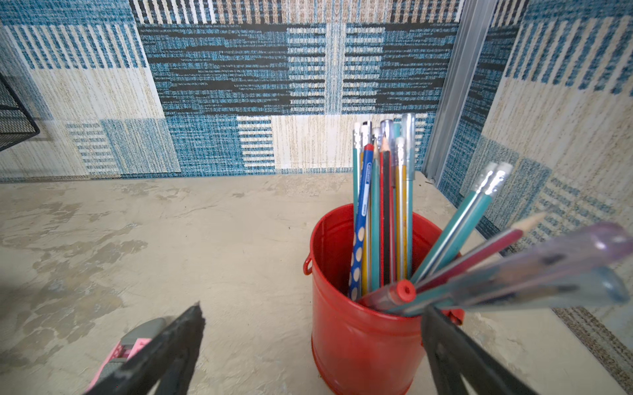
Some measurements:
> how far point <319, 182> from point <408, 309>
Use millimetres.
About 353 millimetres.
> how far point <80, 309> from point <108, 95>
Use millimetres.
About 379 millimetres.
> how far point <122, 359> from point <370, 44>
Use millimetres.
About 515 millimetres.
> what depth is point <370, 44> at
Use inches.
About 15.7 inches.
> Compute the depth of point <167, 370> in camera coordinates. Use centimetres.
About 7.5 centimetres.
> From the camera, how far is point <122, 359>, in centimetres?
About 19.3 centimetres.
